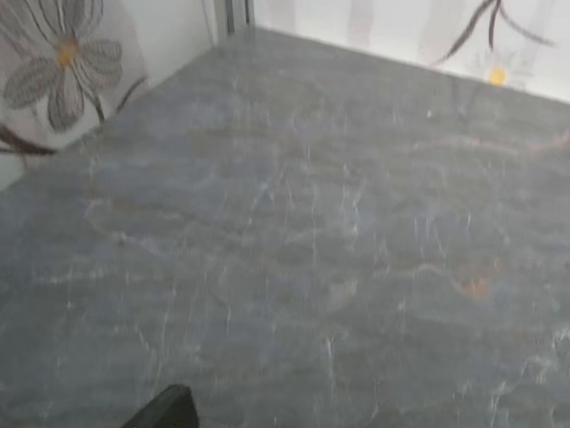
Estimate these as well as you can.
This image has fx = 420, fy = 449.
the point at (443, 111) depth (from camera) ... 364 mm
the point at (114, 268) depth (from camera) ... 256 mm
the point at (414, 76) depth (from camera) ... 415 mm
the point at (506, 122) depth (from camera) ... 350 mm
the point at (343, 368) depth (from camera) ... 206 mm
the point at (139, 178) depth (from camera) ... 307 mm
